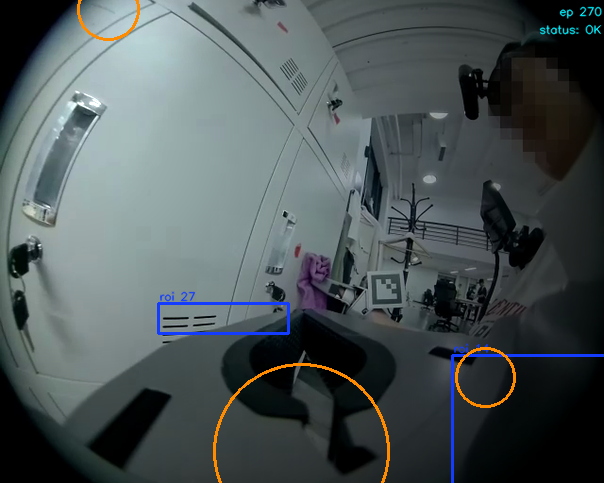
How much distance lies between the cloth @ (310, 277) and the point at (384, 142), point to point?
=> 495.3 cm
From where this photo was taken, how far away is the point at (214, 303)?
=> 15.6 cm
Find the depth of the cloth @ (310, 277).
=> 31.3 cm
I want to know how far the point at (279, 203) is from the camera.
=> 22.1 cm
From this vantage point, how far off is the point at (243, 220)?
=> 17.6 cm
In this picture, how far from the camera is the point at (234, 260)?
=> 17.4 cm
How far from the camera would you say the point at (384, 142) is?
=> 340.0 cm
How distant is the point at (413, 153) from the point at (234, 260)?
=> 580.7 cm
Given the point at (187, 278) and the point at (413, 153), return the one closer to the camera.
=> the point at (187, 278)
